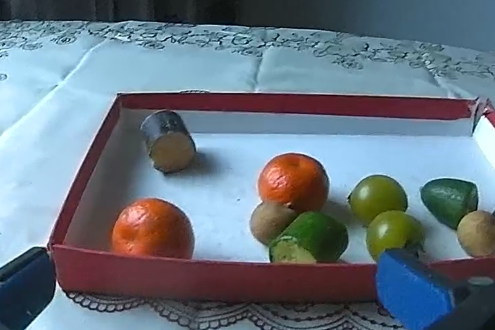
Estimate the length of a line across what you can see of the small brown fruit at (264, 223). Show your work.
Real span ≈ 2.4 cm
Opposite edges: (253, 236), (282, 205)
Apparent span = √((282 - 253)² + (236 - 205)²) = 42 px
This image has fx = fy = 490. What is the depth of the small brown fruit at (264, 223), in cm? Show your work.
Distance from the camera = focal length × real span / apparent span = 490 × 2.4 / 42 = 28.0 cm
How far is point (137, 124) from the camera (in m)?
0.39
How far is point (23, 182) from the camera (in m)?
0.33
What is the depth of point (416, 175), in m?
0.35
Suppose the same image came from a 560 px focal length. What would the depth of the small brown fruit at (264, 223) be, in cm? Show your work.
Distance from the camera = focal length × real span / apparent span = 560 × 2.4 / 42 = 32.0 cm
